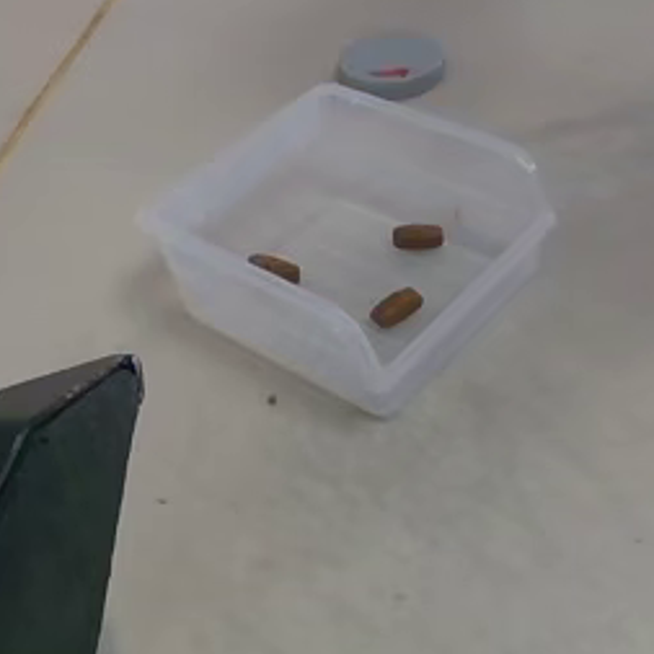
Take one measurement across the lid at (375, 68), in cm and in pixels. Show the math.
Real size ≈ 4.9 cm
Edges: (337, 68), (445, 68)
Size in pixels = 445 - 337 = 108 px
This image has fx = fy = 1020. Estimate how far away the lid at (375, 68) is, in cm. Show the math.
Depth = focal length × real size / size in pixels = 1020 × 4.9 / 108 = 46.3 cm
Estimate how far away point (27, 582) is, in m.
0.072
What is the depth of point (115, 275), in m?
0.370
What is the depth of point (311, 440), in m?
0.309
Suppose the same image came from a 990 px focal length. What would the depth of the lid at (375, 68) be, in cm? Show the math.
Depth = focal length × real size / size in pixels = 990 × 4.9 / 108 = 44.9 cm
